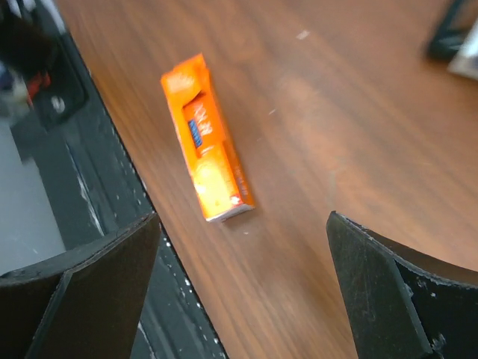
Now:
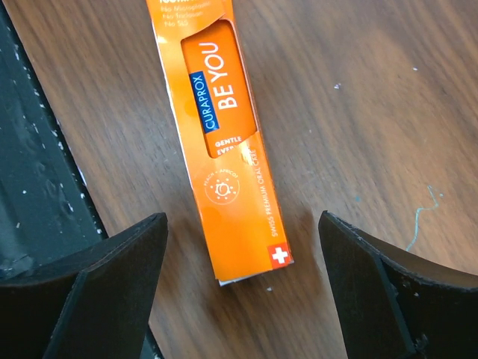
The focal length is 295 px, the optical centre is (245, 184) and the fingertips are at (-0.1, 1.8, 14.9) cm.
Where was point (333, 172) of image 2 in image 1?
[276, 160]
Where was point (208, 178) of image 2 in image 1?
[197, 168]
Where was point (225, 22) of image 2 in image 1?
[205, 92]
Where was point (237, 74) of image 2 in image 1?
[213, 115]
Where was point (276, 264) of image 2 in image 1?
[234, 205]
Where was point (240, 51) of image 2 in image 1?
[214, 104]
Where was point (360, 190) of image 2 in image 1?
[293, 167]
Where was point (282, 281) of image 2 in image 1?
[254, 228]
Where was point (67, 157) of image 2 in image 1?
[137, 176]
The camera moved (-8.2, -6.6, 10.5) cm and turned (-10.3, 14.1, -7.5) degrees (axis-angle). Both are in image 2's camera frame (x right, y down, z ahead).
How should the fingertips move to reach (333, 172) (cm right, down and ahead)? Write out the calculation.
Same point in image 1: (276, 160)
Lens distortion: small
With the camera's turn undone = (276, 160) rotated by (10.3, -14.1, 7.5) degrees = (209, 105)
Shift in x = 209 - 333 = -124 px
Pixels from centre = 209 - 245 = -36 px
Depth = (focal length · move right - pixels from centre · move ahead) / shift = (295 · (-8.2) - (-36) · 10.5) / (-124) = (-2419 - (-378)) / (-124) = -2041 / (-124) = 16.5 cm
Right of the camera = (x - centre x) · depth / focal length = (333 - 245) · 16.5 / 295 = 4.9 cm
Down from the camera = (y - centre y) · depth / focal length = (172 - 184) · 16.5 / 295 = -0.7 cm
From the fingertips = (right, down, depth) - fingertips = (4.9, -0.7, 16.5) - (-0.1, 1.8, 14.9) = (5.0, -2.5, 1.6) cm
Between the fingers? no
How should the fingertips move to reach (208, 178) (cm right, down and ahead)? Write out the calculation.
Same point in image 1: (197, 168)
Lens distortion: small
With the camera's turn undone = (197, 168) rotated by (10.3, -14.1, 7.5) degrees = (122, 98)
Shift in x = 122 - 208 = -86 px
Pixels from centre = 122 - 245 = -123 px
Depth = (focal length · move right - pixels from centre · move ahead) / shift = (295 · (-8.2) - (-123) · 10.5) / (-86) = (-2419 - (-1291.5)) / (-86) = -1127.5 / (-86) = 13.1 cm
Right of the camera = (x - centre x) · depth / focal length = (208 - 245) · 13.1 / 295 = -1.6 cm
Down from the camera = (y - centre y) · depth / focal length = (178 - 184) · 13.1 / 295 = -0.3 cm
From the fingertips = (right, down, depth) - fingertips = (-1.6, -0.3, 13.1) - (-0.1, 1.8, 14.9) = (-1.5, -2.1, -1.8) cm
Between the fingers? no
